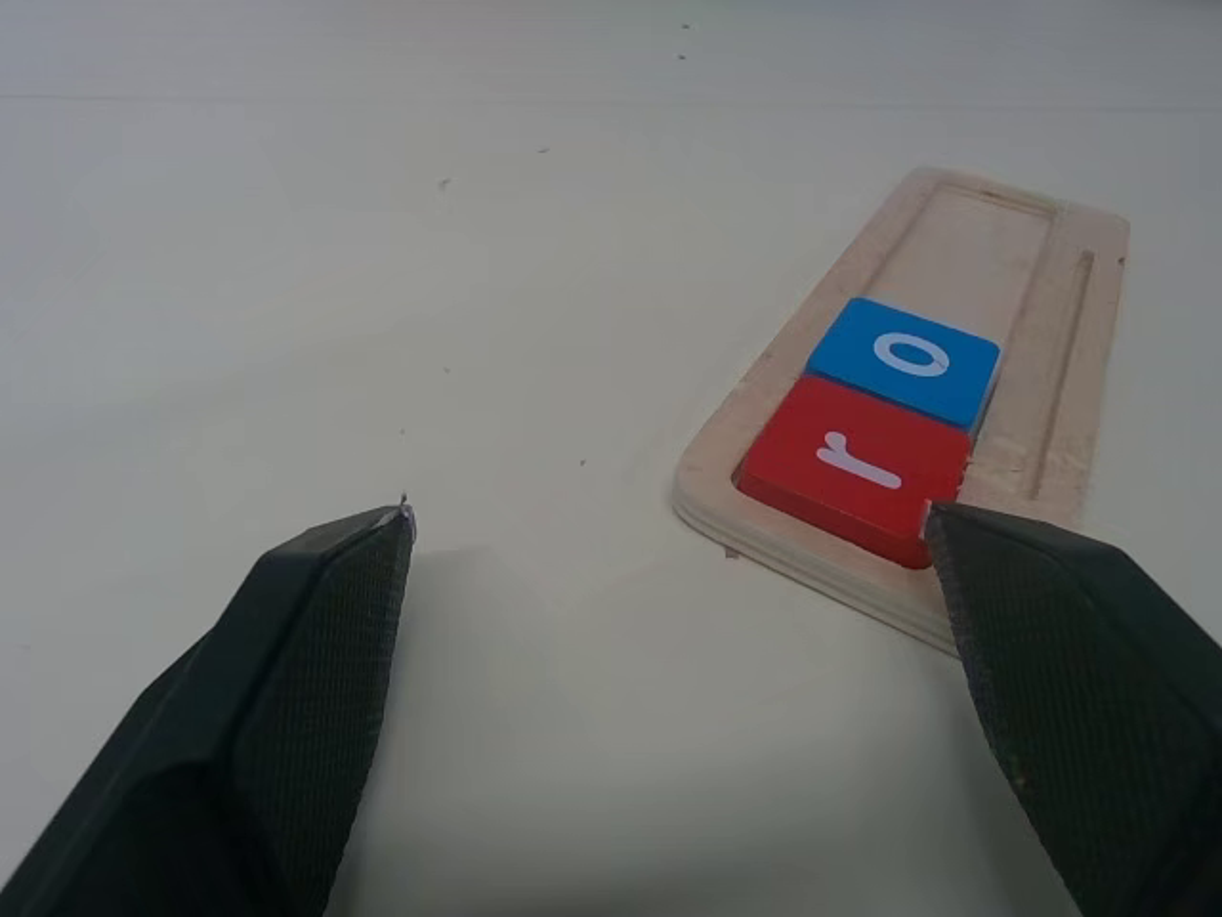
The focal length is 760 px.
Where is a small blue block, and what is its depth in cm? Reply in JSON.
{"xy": [930, 367], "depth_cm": 14.0}
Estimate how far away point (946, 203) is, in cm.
21.2
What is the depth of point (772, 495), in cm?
11.5
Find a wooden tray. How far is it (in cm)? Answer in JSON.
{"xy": [1020, 268], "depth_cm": 18.6}
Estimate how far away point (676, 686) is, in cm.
9.9
